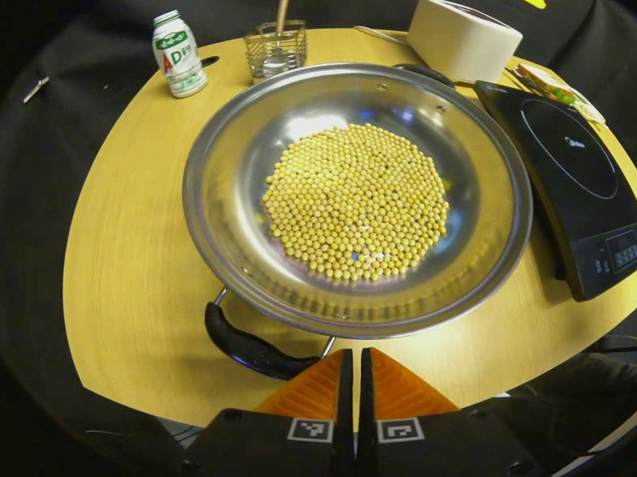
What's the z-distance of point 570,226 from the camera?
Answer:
17.1 cm
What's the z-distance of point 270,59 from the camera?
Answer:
28.6 cm
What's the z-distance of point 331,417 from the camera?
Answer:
7.5 cm
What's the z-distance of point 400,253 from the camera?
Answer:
21.6 cm
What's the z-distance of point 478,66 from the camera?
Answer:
26.8 cm
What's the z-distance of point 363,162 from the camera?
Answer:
25.1 cm
